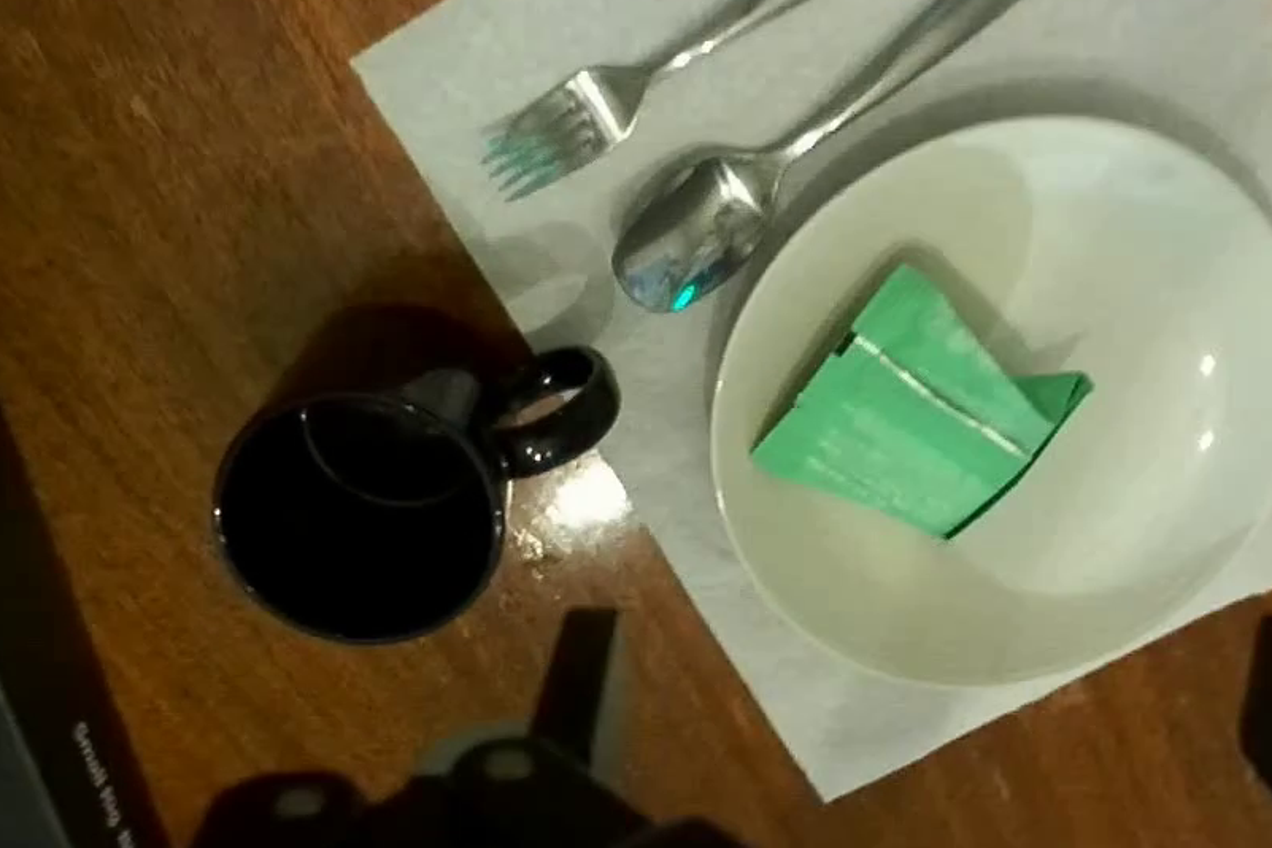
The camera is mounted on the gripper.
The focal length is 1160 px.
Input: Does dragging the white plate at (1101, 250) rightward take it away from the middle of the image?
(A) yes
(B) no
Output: A
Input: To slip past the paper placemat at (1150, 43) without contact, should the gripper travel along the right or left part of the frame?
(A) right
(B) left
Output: B
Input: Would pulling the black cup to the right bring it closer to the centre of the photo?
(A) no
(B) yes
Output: B
